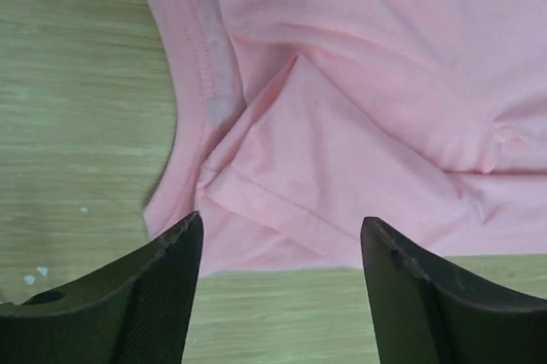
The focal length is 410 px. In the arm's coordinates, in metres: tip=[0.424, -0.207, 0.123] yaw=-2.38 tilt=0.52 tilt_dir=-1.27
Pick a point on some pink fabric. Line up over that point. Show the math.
Pink fabric: pixel (362, 73)
Going straight down, the gripper lands at: (245, 141)
Offset right in the picture ≈ 0.073 m
Offset up in the picture ≈ 0.034 m
Picture right, in the arm's axes = (cos(yaw), sin(yaw)) = (cos(-2.38), sin(-2.38)) = (-0.724, -0.690)
Picture up, in the arm's axes = (-sin(yaw), cos(yaw)) = (0.690, -0.724)
Move = offset right × picture right + offset up × picture up = 0.073 × (-0.724, -0.690) + 0.034 × (0.690, -0.724) = (-0.029, -0.075) m
New position = tip + move = (0.424, -0.207) + (-0.029, -0.075) = (0.395, -0.282) m
Distance to move = √((-0.029)² + (-0.075)²) = 0.080 m
Lined up before moving (within 0.02 m)? 0.080 ≥ 0.02, so no
